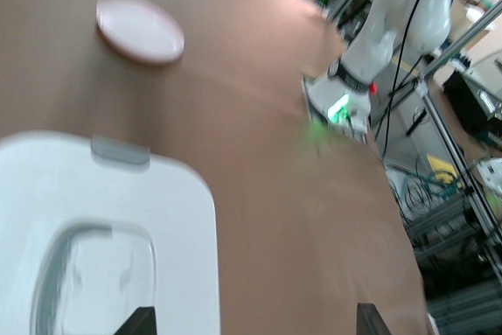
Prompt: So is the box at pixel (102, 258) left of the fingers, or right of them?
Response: Left

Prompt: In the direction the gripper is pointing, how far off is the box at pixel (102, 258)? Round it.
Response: 17 cm

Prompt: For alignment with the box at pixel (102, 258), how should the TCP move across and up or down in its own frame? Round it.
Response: Left 17 cm; down 3 cm

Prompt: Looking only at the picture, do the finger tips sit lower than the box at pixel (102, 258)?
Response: Yes

